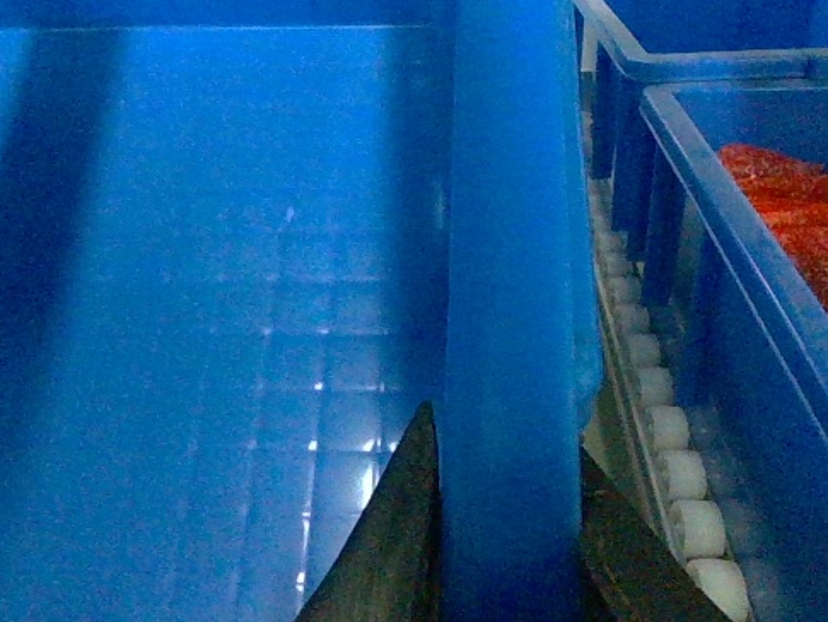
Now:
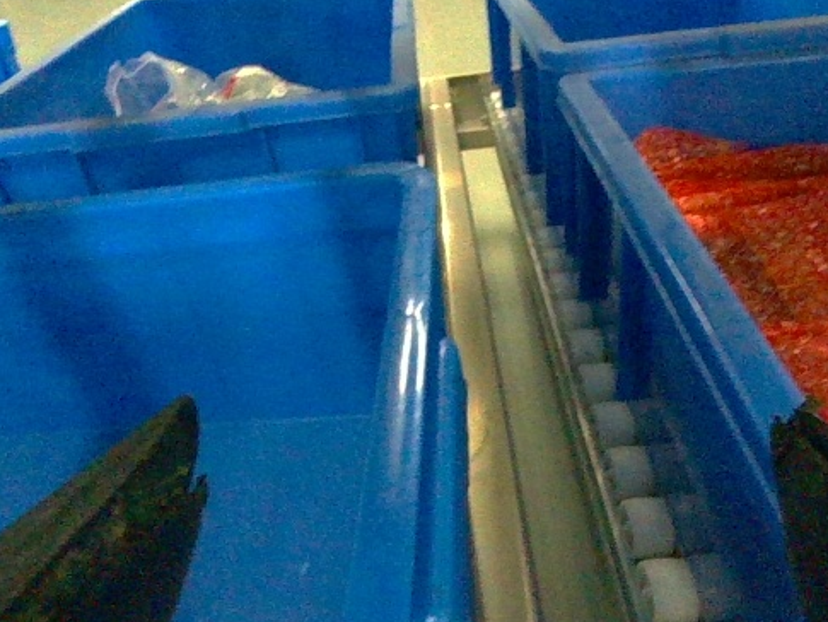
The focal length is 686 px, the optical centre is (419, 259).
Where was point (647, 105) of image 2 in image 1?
[729, 121]
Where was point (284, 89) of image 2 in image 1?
hidden
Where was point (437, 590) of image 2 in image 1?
moved
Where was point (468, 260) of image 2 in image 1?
hidden
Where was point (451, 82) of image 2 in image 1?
hidden
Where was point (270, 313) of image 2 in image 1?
hidden
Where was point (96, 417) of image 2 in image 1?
hidden
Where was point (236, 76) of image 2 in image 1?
hidden
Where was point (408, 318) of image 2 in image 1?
moved
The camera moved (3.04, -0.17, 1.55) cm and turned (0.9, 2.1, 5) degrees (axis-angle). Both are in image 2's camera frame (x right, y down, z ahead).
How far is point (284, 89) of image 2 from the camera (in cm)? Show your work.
In image 1: hidden, so can't triangulate
Estimated depth ≈ 80.2 cm
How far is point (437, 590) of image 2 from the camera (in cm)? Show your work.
In image 1: it moved, so can't triangulate
Estimated depth ≈ 16.6 cm
